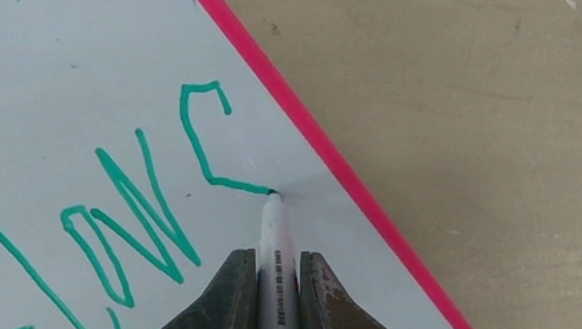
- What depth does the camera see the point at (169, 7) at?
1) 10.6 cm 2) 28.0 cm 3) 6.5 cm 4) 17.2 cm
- 4
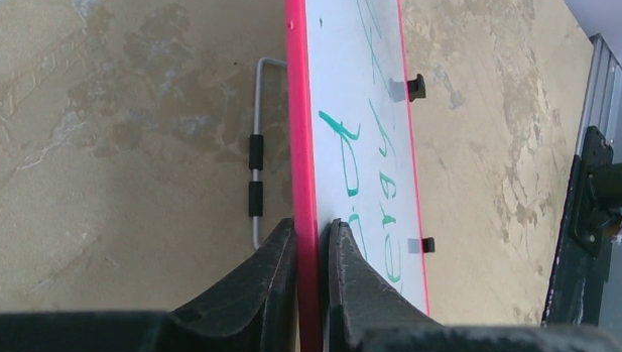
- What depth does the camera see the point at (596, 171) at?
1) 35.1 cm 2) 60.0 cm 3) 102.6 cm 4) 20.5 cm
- 2
